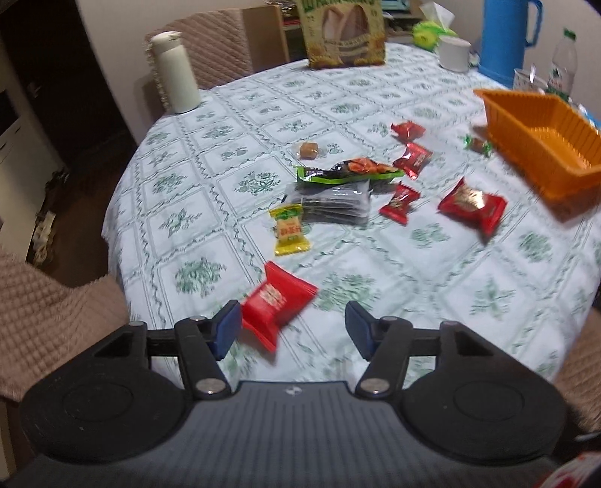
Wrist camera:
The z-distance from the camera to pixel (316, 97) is 468mm.
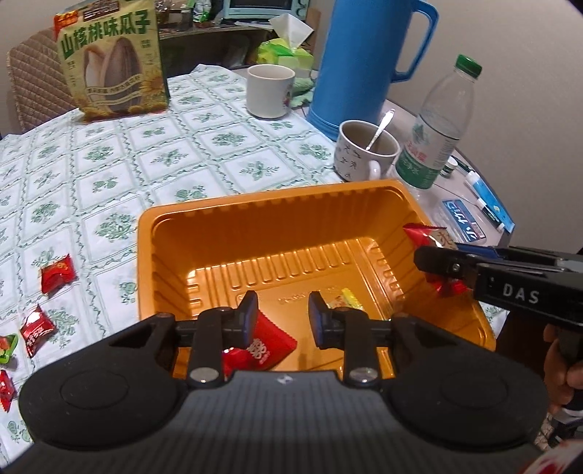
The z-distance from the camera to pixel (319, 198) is 255mm.
